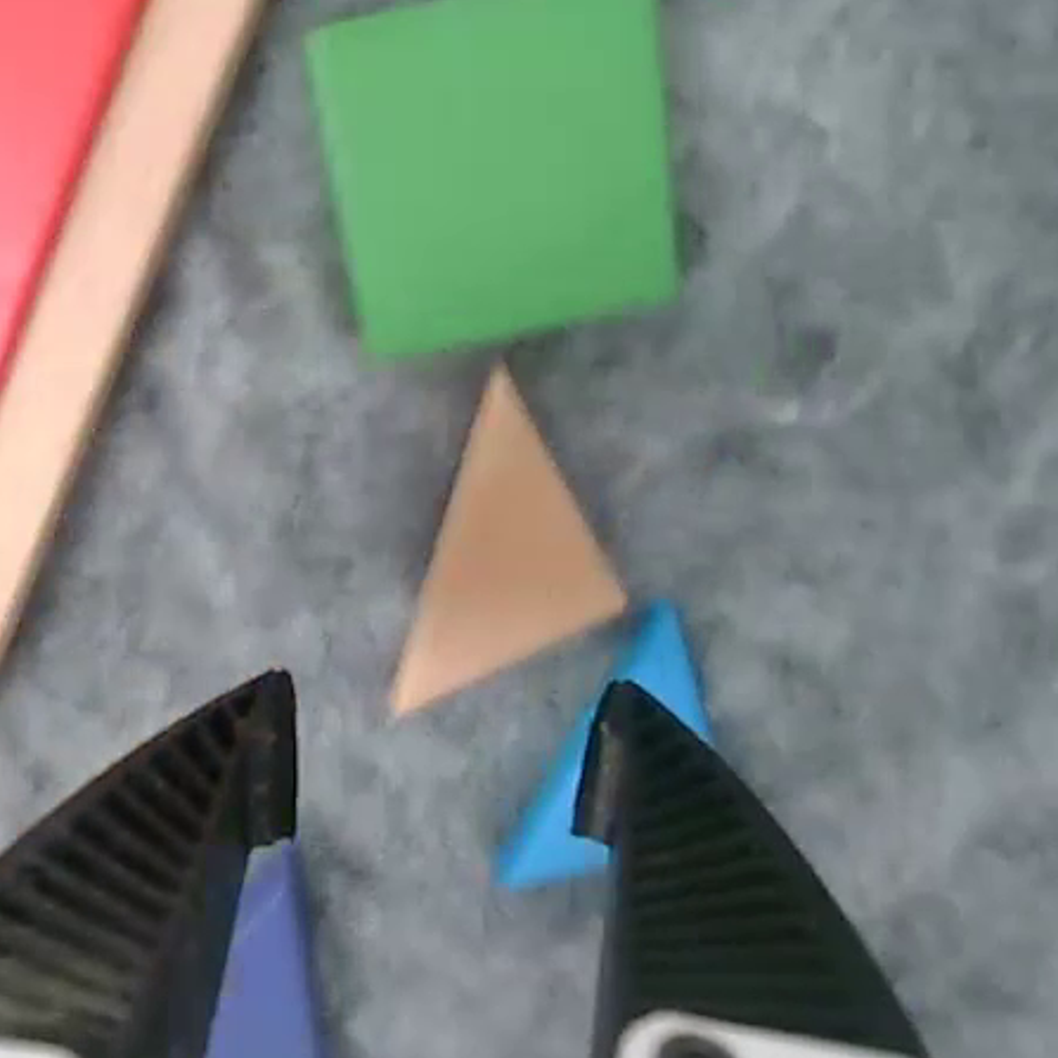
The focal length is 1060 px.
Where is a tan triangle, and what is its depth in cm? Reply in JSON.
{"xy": [524, 578], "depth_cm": 13.9}
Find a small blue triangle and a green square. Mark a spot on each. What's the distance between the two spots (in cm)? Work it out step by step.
Small blue triangle: at (543, 850), depth ≈ 15.2 cm
Green square: at (491, 117), depth ≈ 11.6 cm
Offset across the image ≈ 9.1 cm
Depth offset = 15.2 - 11.6 = 3.6 cm
Distance = √(offset across the image² + depth offset²) = √(9.1² + 3.6²) = 9.8 cm
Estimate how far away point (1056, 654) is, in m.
0.146
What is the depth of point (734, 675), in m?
0.148
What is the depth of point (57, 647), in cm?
14.7
